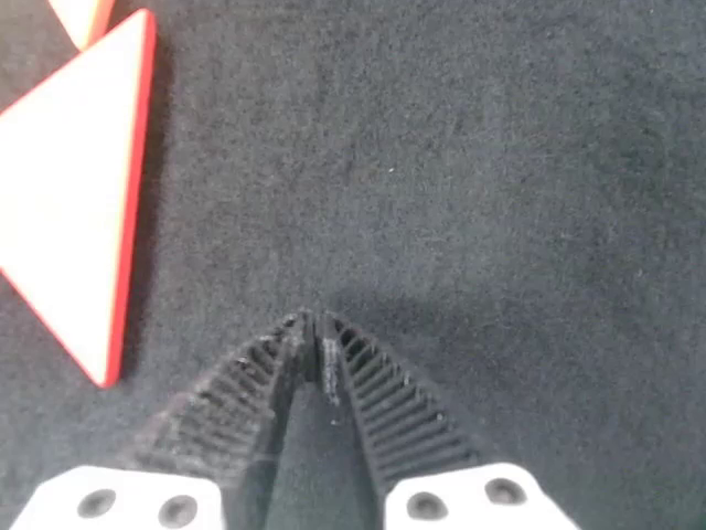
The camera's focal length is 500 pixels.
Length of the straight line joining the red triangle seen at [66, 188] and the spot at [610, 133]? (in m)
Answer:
about 0.148 meters
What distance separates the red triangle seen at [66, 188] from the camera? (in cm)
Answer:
about 12.2 centimeters
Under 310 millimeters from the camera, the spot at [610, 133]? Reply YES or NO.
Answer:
YES
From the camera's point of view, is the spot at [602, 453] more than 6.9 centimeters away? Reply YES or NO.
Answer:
YES
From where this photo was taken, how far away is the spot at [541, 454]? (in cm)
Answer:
about 14.0 centimeters
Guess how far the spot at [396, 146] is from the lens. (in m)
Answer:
about 0.140 meters
